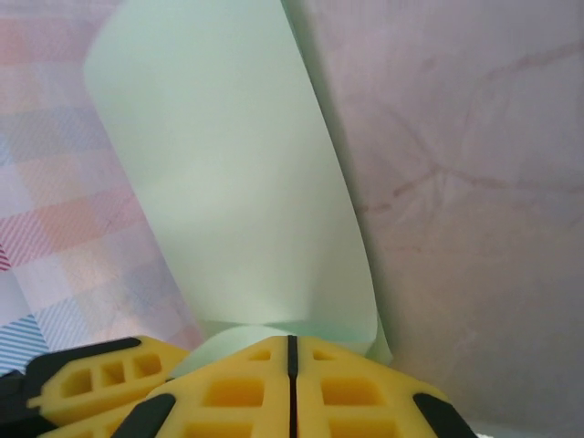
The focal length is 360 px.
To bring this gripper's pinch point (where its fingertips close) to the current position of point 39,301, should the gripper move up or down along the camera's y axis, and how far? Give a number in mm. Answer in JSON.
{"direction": "down", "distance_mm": 76}

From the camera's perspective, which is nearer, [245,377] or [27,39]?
[245,377]

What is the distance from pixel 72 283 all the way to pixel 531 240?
0.333 m

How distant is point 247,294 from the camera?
0.117 metres

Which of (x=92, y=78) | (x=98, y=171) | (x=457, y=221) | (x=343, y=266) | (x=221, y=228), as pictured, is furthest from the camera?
(x=98, y=171)

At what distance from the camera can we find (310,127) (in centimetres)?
7.6

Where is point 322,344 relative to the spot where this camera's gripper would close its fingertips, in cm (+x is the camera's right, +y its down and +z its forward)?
(0.7, -0.6, -1.0)

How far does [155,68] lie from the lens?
10.9 centimetres

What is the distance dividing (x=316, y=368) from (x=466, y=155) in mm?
49

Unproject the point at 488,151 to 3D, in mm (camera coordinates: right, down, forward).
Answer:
(32, -11, 56)

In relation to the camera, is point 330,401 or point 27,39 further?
point 27,39

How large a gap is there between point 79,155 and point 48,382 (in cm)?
11.1

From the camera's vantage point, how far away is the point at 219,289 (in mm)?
128

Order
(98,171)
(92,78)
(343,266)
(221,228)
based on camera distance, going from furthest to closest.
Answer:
(98,171)
(92,78)
(221,228)
(343,266)

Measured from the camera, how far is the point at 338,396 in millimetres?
70

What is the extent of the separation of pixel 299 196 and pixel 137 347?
102 millimetres

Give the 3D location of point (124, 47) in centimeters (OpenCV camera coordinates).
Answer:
(-5.4, -5.7, 11.8)

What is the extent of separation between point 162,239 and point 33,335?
0.649 metres

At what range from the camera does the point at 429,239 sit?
6.8 centimetres

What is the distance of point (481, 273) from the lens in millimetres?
63

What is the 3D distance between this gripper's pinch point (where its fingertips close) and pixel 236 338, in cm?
3.5

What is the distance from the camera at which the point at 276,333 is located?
0.362 feet

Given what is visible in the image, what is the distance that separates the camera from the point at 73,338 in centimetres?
39.4

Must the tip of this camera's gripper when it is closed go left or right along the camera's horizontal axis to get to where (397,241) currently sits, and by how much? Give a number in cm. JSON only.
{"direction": "right", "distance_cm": 2.1}

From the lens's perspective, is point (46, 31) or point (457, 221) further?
point (46, 31)

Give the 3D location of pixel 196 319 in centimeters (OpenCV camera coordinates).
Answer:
(-3.9, 4.2, 15.2)

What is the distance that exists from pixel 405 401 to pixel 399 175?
4.0 centimetres
